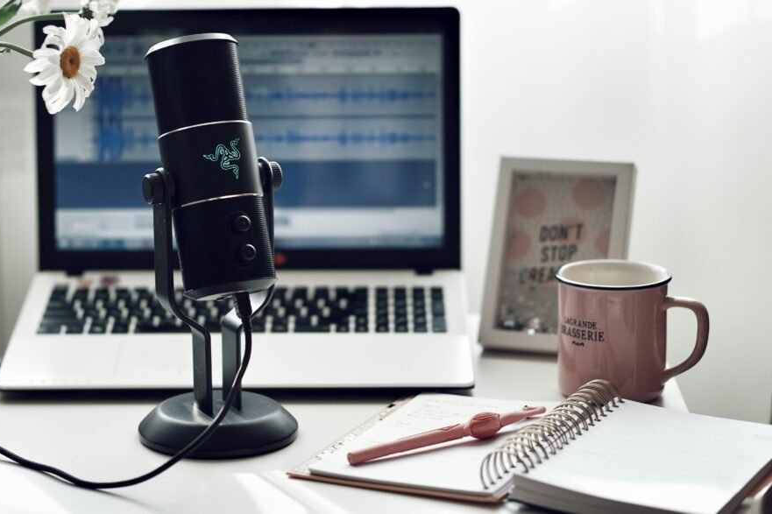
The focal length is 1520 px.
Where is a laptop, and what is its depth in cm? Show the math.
Location: (326, 212)
Edges: (24, 301), (459, 140)
Size in pixels = √((459 − 24)² + (301 − 140)²) = 464 px
Actual size ≈ 41.3 cm
Distance from the camera = focal length × actual size ÷ size in pixels = 1520 × 41.3 ÷ 464 = 135.3 cm
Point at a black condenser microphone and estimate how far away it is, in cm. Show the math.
Location: (210, 166)
Edges: (188, 37), (232, 293)
Size in pixels = √((232 − 188)² + (293 − 37)²) = 260 px
Actual size ≈ 17.9 cm
Distance from the camera = focal length × actual size ÷ size in pixels = 1520 × 17.9 ÷ 260 = 104.6 cm
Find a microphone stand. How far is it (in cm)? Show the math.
Location: (201, 404)
Edges: (161, 168), (223, 455)
Size in pixels = √((223 − 161)² + (455 − 168)²) = 294 px
Actual size ≈ 20.9 cm
Distance from the camera = focal length × actual size ÷ size in pixels = 1520 × 20.9 ÷ 294 = 108.1 cm
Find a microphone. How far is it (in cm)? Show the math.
Location: (211, 245)
Edges: (201, 37), (225, 456)
Size in pixels = √((225 − 201)² + (456 − 37)²) = 420 px
Actual size ≈ 29.2 cm
Distance from the camera = focal length × actual size ÷ size in pixels = 1520 × 29.2 ÷ 420 = 105.7 cm
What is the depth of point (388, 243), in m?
1.367
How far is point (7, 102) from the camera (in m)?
1.465
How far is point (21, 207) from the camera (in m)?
1.483
